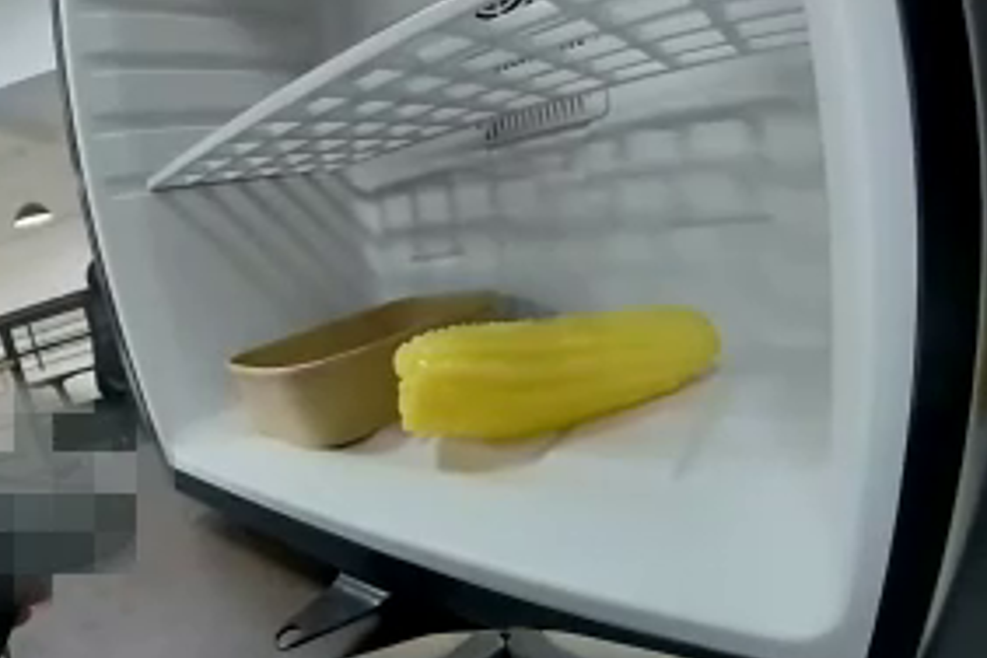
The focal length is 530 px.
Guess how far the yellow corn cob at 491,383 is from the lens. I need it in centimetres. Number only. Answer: 21.6
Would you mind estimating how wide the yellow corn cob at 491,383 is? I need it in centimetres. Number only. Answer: 4.6
